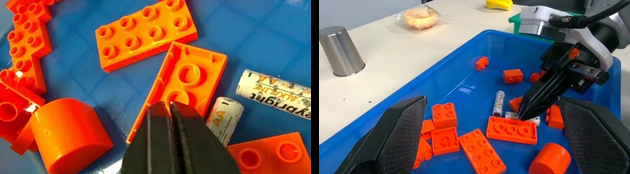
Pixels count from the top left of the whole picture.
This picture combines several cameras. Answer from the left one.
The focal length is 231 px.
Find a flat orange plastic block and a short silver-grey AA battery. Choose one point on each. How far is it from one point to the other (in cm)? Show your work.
Flat orange plastic block: pixel (183, 83), depth ≈ 12.2 cm
Short silver-grey AA battery: pixel (224, 118), depth ≈ 11.1 cm
Offset in the image plane ≈ 2.5 cm
Depth offset = 12.2 - 11.1 = 1.1 cm
Total distance = √(offset in the image plane² + depth offset²) = √(2.5² + 1.1²) = 2.7 cm
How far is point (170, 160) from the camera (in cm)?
6.2
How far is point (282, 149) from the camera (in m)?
0.098
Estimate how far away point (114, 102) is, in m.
0.143
